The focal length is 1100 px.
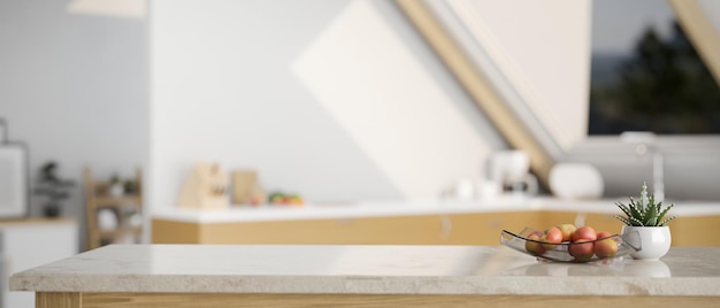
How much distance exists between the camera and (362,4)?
621cm

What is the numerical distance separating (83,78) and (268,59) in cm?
329

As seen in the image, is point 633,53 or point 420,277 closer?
point 420,277

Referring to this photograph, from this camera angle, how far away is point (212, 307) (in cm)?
260

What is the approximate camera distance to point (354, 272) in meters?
2.62

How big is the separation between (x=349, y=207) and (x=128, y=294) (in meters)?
3.08

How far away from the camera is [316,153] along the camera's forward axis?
6012 mm

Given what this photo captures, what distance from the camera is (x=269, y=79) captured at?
5.77 m

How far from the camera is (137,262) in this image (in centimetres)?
280

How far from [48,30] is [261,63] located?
328 cm

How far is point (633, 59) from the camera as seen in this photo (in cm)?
621

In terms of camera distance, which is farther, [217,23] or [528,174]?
[528,174]

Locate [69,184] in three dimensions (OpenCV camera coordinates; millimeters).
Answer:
(-2223, 233, 8391)

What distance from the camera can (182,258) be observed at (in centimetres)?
290

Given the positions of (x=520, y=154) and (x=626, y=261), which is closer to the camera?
(x=626, y=261)

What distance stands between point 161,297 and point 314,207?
3.01m

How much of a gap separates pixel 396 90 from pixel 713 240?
6.40ft

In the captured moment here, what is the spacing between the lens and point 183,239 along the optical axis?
16.9 feet

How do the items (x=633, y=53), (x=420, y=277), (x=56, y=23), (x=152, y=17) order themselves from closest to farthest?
(x=420, y=277)
(x=152, y=17)
(x=633, y=53)
(x=56, y=23)

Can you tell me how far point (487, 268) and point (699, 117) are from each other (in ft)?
12.2

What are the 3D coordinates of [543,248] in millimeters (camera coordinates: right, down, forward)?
(472, 244, 2818)

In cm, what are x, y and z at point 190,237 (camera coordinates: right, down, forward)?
(-79, 39, 511)

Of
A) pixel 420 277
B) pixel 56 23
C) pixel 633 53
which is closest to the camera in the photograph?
pixel 420 277
